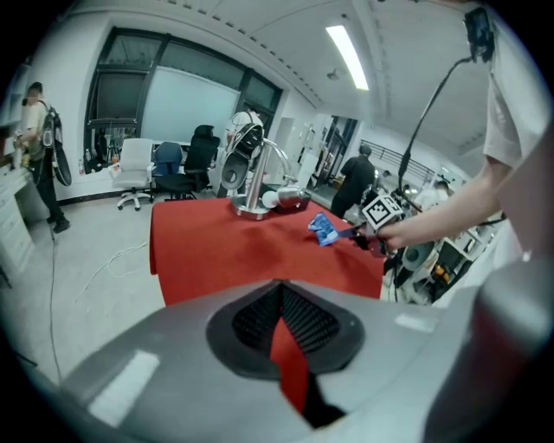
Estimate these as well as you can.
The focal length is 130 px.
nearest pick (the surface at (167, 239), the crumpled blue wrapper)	The surface at (167, 239).
